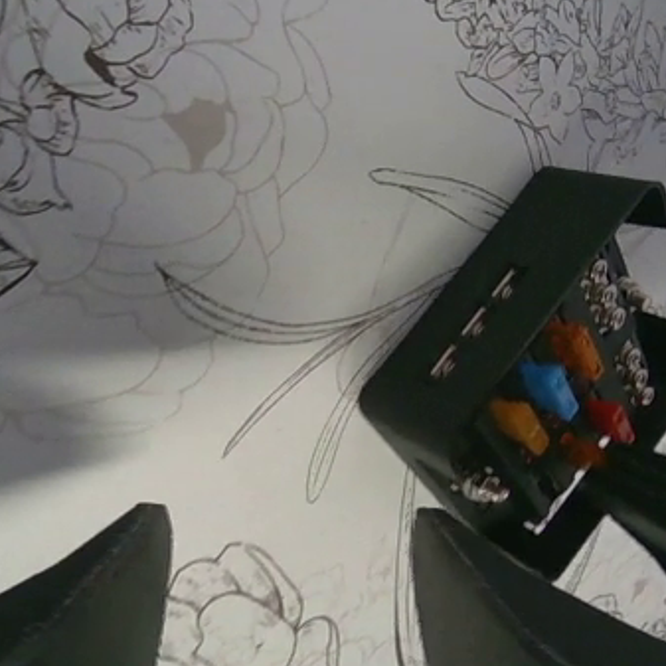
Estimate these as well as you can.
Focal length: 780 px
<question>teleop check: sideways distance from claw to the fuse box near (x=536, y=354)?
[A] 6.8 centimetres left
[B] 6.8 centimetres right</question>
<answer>B</answer>
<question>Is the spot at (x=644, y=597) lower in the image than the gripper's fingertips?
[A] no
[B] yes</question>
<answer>B</answer>
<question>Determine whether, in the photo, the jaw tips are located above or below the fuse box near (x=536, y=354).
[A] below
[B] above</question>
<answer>A</answer>
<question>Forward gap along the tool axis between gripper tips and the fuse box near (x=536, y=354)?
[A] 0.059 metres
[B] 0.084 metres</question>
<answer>A</answer>
